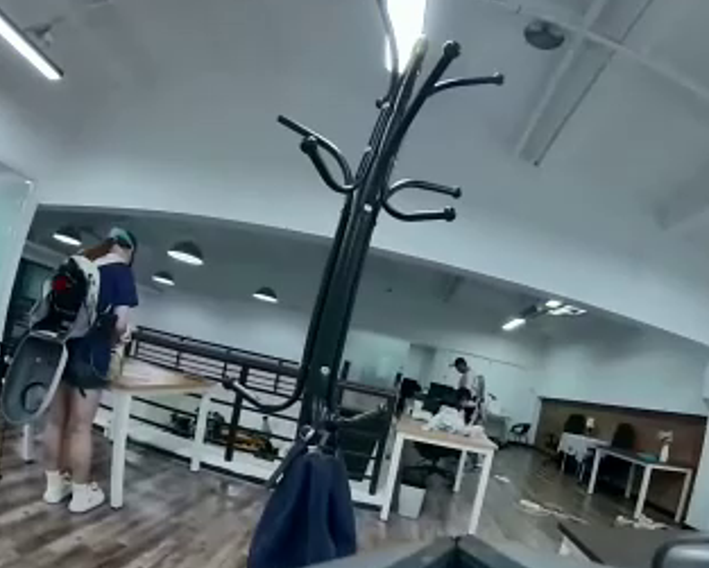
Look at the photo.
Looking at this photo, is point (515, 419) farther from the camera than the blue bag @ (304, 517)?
Yes
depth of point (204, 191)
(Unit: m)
Approx. 3.22m
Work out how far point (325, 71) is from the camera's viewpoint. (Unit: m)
Approx. 2.99m
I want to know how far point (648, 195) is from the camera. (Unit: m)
Approx. 2.54m
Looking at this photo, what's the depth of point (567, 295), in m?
Approx. 2.51m
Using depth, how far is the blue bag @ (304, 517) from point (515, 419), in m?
Approx. 4.48m
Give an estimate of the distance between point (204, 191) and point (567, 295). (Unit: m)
Approx. 3.32m
